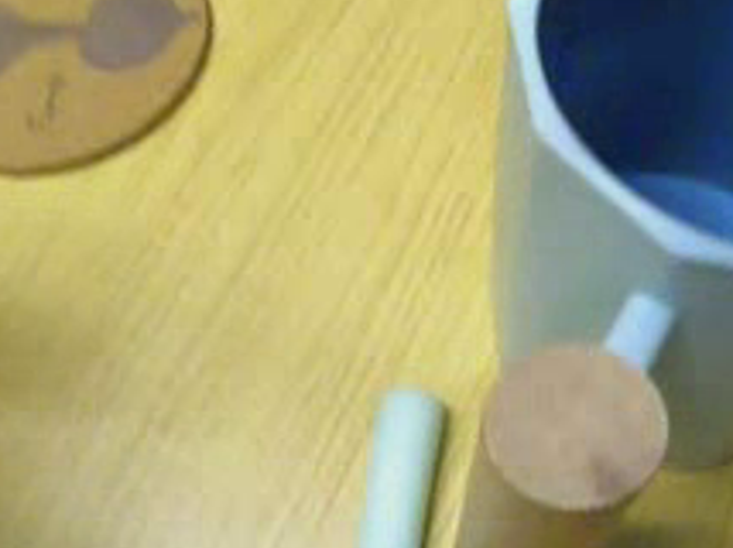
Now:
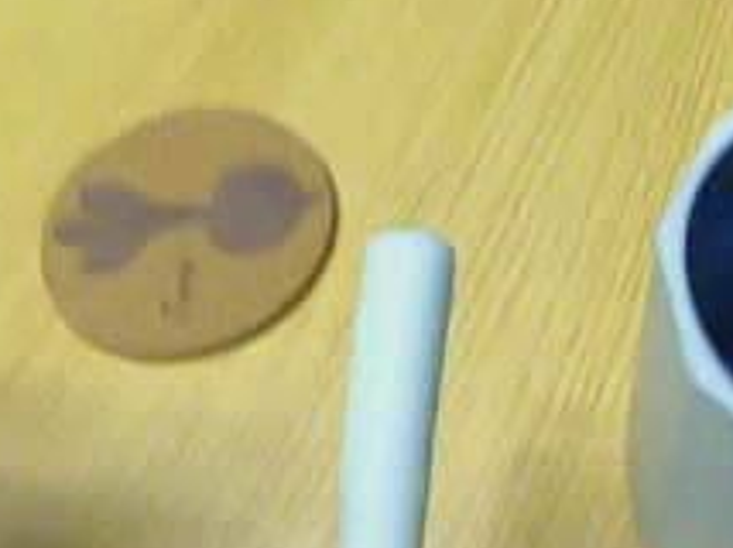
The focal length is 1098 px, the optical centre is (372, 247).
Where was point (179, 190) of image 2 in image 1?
[55, 8]
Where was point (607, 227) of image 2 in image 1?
[483, 61]
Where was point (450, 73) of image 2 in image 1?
out of view
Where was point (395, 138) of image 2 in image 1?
out of view
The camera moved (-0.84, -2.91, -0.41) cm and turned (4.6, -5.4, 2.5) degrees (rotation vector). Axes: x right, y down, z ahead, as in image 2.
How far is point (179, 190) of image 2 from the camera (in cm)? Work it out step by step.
Match in image 1: (55, 8)
Lens distortion: too large to triangulate
Depth: about 31.3 cm
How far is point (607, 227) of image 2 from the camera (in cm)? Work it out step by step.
Match in image 1: (483, 61)
Lens distortion: too large to triangulate
Depth: about 28.6 cm
